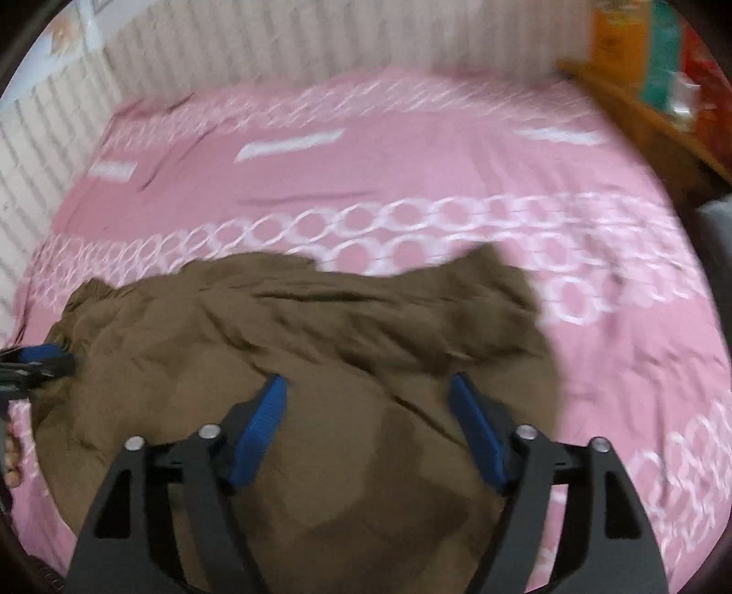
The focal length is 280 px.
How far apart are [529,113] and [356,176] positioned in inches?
19.61

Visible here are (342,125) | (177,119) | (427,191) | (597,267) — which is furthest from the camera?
(177,119)

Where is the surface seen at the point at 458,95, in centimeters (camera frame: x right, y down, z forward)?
(22.8, -51.0, 53.5)

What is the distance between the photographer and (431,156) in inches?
15.61

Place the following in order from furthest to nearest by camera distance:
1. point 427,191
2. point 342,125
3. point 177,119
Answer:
point 177,119 → point 342,125 → point 427,191

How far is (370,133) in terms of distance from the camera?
1.510 feet

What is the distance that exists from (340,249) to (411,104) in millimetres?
450

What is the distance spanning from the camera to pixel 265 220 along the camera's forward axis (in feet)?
1.180

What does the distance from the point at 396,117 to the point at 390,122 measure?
0.027 meters

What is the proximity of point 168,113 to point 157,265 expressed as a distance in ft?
2.372

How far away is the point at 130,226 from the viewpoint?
411 mm

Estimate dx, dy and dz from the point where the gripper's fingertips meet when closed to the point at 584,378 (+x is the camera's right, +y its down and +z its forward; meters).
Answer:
(0.204, 0.036, 0.070)

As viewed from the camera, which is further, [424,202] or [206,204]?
[206,204]

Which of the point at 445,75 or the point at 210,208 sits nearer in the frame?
the point at 210,208

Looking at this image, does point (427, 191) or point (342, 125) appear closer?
point (427, 191)

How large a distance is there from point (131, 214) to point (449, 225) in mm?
631

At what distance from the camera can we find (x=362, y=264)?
11.80 inches

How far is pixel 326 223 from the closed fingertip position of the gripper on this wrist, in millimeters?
255

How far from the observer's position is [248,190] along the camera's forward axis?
40.8 centimetres

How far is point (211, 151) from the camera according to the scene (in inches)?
19.37

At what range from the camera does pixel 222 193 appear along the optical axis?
0.416 m

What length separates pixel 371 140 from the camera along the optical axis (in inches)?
17.48

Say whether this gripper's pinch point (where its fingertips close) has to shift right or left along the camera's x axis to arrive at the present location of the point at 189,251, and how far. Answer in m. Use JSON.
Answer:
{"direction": "left", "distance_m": 0.257}

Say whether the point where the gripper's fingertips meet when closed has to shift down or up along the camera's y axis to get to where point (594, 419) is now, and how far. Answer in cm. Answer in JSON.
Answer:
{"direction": "down", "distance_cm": 7.2}

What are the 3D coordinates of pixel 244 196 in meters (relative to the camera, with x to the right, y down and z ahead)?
(-0.195, -0.167, 0.400)

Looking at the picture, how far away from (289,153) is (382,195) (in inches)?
9.54

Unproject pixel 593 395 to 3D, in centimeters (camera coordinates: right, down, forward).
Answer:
(21.1, 8.8, 18.9)
